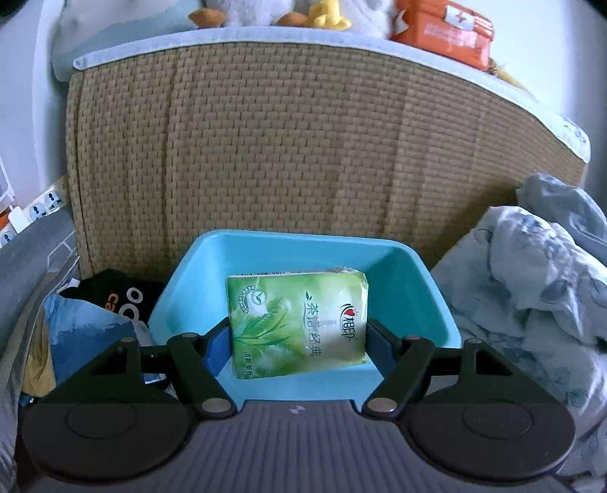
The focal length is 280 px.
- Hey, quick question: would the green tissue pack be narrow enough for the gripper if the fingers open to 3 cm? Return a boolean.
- false
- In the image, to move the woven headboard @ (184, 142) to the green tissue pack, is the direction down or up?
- down
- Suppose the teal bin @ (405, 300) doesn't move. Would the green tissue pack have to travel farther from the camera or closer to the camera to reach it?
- farther
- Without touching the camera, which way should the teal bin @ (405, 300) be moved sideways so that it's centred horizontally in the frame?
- left
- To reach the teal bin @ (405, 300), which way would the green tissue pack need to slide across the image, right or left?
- right
